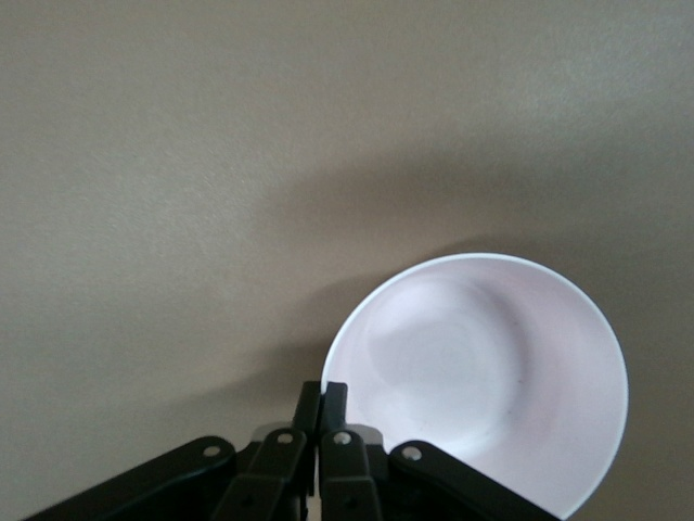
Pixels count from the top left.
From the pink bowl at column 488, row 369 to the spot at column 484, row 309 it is 3.0 centimeters.
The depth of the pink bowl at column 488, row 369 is 19.2 centimeters.
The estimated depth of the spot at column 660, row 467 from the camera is 20.8 centimeters.
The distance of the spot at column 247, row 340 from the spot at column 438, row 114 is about 13.3 centimeters.
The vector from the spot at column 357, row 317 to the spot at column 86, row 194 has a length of 13.0 centimeters.
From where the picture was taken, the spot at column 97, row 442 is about 20.0 centimeters away.
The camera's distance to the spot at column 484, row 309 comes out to 18.5 centimeters.
